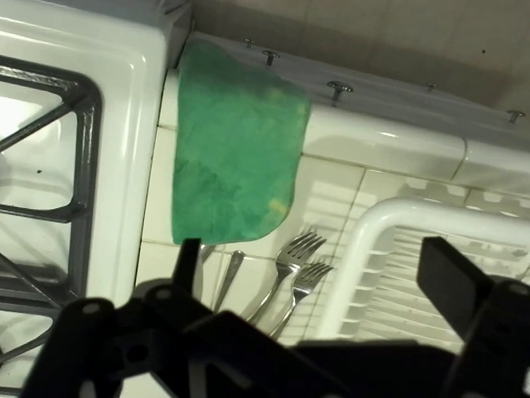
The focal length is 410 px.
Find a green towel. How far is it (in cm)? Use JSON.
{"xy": [243, 108], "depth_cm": 33.3}
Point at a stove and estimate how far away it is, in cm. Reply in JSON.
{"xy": [20, 97], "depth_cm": 34.8}
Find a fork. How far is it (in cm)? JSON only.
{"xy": [302, 246], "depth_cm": 40.0}
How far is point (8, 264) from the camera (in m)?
0.366
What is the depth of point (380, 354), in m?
0.093
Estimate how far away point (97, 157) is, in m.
0.350
